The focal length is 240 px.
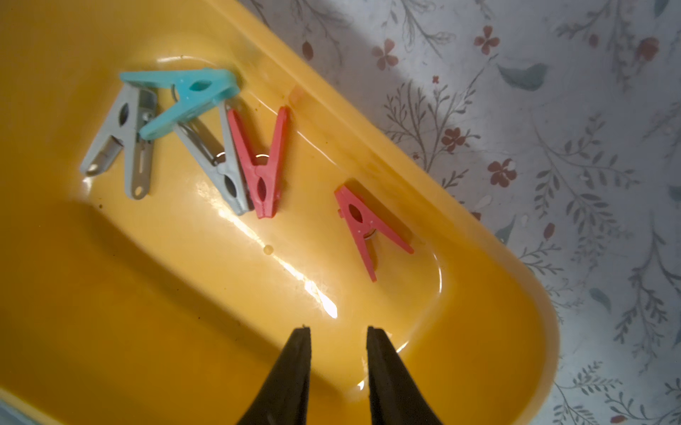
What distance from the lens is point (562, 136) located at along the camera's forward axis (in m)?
0.14

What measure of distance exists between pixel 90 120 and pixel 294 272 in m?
0.13

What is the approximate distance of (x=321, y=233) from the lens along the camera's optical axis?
0.480ft

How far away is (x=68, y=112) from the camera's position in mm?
115

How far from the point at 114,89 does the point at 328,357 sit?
19.2 cm

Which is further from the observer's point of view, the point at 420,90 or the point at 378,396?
the point at 420,90

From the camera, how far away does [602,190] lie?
0.14m

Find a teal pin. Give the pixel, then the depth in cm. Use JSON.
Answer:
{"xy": [184, 99], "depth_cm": 11.9}

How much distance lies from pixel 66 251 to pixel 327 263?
0.15m

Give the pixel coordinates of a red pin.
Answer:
[266, 166]

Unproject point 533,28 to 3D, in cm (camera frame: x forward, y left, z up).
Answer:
(12.8, -10.5, 9.0)

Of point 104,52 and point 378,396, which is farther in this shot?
point 104,52

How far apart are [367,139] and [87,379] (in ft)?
0.53

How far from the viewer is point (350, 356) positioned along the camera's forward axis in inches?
6.48

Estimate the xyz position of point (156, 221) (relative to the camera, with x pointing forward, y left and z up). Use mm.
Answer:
(144, 109, -7)

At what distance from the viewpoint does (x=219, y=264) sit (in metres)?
0.15

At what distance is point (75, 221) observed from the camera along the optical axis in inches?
5.47

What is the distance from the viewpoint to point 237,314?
0.16m

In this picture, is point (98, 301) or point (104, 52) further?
point (98, 301)
